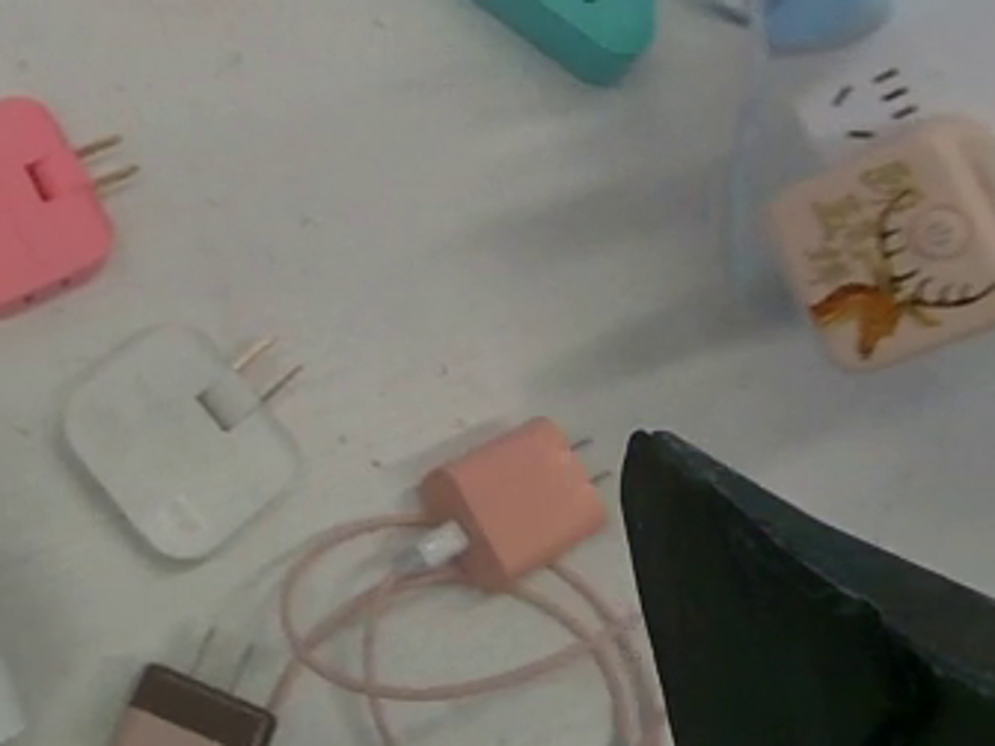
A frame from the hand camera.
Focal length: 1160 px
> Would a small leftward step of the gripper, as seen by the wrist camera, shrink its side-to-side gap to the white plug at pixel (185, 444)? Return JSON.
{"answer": "yes"}
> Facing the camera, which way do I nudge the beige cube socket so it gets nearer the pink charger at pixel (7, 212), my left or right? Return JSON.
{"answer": "right"}
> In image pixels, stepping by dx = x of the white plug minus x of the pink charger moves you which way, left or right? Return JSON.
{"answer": "right"}
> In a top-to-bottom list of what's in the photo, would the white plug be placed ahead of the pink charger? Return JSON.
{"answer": "no"}
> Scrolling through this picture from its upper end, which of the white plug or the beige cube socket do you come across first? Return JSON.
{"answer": "the beige cube socket"}
